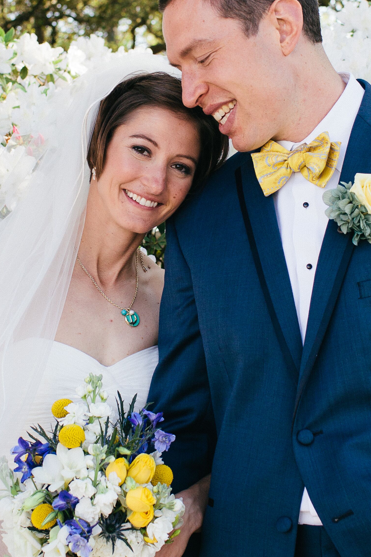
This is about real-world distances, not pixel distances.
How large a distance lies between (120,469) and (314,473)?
0.39 metres

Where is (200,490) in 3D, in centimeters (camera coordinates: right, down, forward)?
(4, 51, 258)

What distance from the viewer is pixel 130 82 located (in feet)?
9.45

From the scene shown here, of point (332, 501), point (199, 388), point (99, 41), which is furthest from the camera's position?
point (99, 41)

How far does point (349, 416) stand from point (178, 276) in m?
0.59

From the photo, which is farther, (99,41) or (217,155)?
(99,41)

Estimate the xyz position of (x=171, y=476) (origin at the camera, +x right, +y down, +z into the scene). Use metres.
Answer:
(-0.03, 0.42, 2.27)

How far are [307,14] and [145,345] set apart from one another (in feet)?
3.42

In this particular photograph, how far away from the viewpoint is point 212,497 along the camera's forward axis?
7.82 ft

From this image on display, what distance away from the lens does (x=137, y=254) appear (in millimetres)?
3176

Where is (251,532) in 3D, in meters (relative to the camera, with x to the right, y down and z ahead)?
(0.14, 0.53, 2.25)

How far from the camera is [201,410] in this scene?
2.52 metres

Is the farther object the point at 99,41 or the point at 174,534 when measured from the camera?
the point at 99,41

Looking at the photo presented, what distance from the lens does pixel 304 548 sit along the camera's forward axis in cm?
223

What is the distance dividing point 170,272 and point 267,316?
383mm

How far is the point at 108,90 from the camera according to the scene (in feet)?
9.71

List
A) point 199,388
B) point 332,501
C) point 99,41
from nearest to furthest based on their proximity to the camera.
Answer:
1. point 332,501
2. point 199,388
3. point 99,41

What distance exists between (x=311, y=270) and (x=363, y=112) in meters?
0.39

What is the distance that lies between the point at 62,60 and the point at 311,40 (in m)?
1.83

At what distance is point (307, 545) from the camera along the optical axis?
223 centimetres

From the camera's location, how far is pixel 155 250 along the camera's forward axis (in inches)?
153

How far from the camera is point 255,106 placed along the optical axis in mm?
2362
